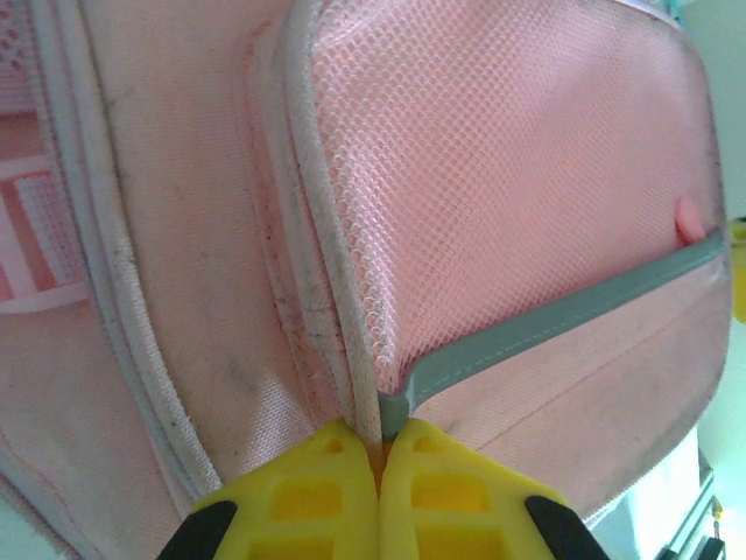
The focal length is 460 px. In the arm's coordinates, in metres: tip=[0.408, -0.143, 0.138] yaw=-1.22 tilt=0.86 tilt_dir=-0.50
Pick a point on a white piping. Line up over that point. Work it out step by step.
White piping: pixel (338, 279)
Going straight down, the gripper lands at: (298, 417)
Error right in the picture ≈ -0.011 m (as if seen from straight overhead; perspective puts the point's pixel right of the landing spot)
Error up in the picture ≈ 0.034 m
Picture right, in the arm's axes = (cos(yaw), sin(yaw)) = (cos(-1.22), sin(-1.22)) = (0.344, -0.939)
Picture up, in the arm's axes = (-sin(yaw), cos(yaw)) = (0.939, 0.344)
Move = error right × picture right + error up × picture up = -0.011 × (0.344, -0.939) + 0.034 × (0.939, 0.344) = (0.028, 0.022) m
Target = tip + move = (0.408, -0.143) + (0.028, 0.022) = (0.436, -0.121) m
Length of the move = √(0.028² + 0.022²) = 0.036 m
Lined up before the move (within 0.02 m)? 0.036 ≥ 0.02, so no
